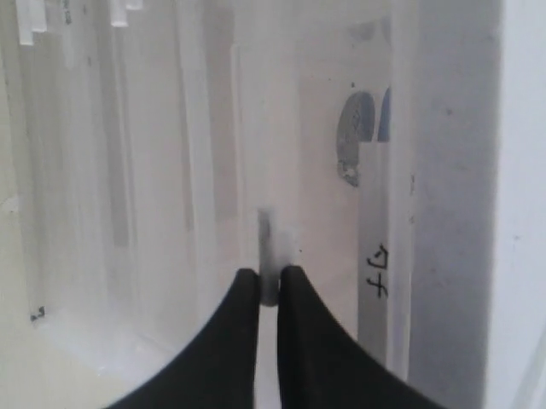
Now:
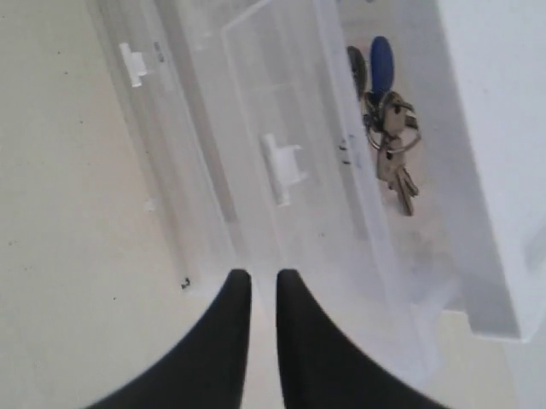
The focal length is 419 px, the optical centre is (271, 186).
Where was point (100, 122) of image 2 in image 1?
out of view
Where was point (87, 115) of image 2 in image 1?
out of view
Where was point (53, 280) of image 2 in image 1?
out of view
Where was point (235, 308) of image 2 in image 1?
on the gripper
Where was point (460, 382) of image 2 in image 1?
out of view
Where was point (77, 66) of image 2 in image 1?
out of view
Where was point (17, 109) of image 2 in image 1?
out of view
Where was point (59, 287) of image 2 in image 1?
out of view
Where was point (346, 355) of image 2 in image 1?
on the gripper
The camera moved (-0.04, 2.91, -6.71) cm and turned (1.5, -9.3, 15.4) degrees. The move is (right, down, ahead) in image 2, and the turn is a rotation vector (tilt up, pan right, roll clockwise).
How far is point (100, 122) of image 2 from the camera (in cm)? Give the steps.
In image 1: out of view, so can't triangulate
Estimated depth ≈ 29.4 cm
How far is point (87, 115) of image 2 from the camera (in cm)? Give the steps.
In image 1: out of view, so can't triangulate
Estimated depth ≈ 28.8 cm
